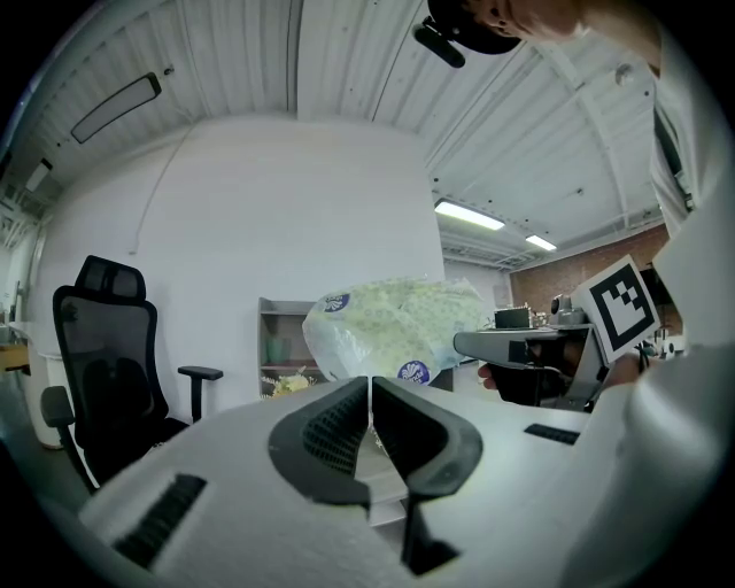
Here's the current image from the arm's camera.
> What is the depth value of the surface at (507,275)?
~164.9 inches
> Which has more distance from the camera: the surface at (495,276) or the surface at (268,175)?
the surface at (495,276)
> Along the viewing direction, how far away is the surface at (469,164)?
~56.7 inches
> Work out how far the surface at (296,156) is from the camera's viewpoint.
~32.5 inches
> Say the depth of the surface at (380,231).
~34.6 inches
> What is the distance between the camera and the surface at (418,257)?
~36.0 inches
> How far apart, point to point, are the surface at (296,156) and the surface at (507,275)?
~218.7 inches
